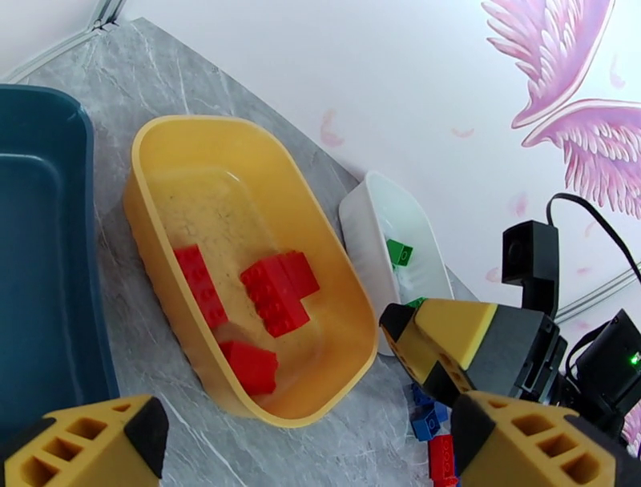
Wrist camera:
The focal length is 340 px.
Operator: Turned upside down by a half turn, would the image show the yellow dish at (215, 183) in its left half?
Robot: no
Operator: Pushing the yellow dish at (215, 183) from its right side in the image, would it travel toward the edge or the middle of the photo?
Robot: the edge
